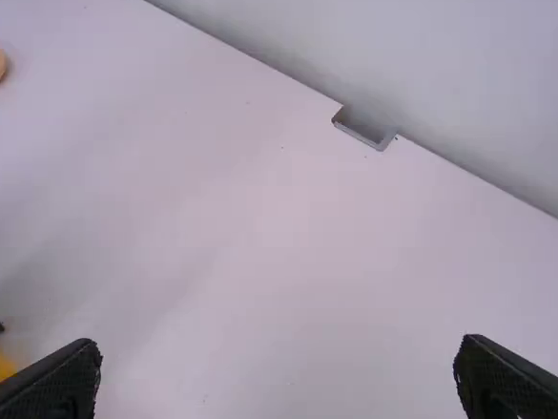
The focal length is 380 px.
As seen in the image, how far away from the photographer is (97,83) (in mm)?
428

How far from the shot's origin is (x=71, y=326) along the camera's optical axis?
30.0cm

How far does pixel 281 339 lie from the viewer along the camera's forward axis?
0.298m

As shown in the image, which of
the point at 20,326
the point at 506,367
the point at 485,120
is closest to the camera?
the point at 506,367

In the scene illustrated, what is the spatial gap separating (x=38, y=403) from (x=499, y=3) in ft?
1.156

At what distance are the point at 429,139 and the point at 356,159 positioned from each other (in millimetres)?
92

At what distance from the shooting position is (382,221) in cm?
35.0

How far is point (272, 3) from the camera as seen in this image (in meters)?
0.410

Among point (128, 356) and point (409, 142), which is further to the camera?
point (409, 142)

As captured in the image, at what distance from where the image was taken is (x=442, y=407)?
0.275m

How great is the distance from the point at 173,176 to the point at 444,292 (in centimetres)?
27.3

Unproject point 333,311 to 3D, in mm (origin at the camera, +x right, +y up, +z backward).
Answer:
(45, -85, -309)

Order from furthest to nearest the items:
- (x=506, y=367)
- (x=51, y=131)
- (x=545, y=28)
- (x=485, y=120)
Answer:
1. (x=51, y=131)
2. (x=485, y=120)
3. (x=545, y=28)
4. (x=506, y=367)

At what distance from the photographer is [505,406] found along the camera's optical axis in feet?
0.245

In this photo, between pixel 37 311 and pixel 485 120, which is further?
pixel 485 120

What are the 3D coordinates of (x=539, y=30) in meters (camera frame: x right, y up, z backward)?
(0.191, 0.131, -0.276)

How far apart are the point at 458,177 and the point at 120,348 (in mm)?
349

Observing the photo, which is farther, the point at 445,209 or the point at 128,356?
the point at 445,209

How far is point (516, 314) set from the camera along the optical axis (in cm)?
30.9

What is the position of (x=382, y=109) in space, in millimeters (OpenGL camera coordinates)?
(115, 111, -420)

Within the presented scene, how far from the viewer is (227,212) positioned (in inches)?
13.85

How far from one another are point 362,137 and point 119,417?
332 millimetres

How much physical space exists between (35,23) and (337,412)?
561 mm
